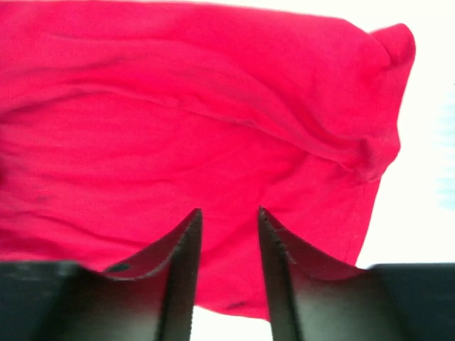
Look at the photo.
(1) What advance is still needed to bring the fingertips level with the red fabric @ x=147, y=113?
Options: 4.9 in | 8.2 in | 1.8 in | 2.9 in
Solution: 4.9 in
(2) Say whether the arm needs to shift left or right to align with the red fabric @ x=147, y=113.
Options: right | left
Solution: left
